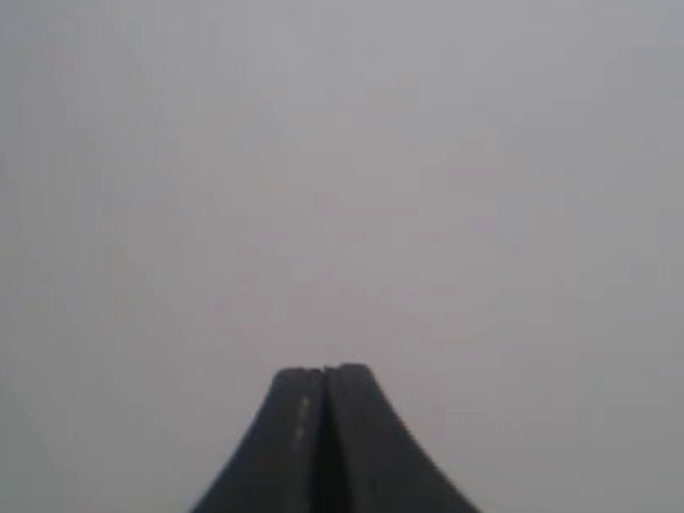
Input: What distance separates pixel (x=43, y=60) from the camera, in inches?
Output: ~26.8 in
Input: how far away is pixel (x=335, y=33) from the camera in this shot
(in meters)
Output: ~0.618 m
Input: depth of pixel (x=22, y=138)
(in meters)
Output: ~0.711 m
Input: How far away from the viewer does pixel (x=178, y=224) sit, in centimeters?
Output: ~70.5 cm
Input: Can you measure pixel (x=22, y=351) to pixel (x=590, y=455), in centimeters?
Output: ~52.5 cm
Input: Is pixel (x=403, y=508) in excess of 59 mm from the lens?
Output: yes
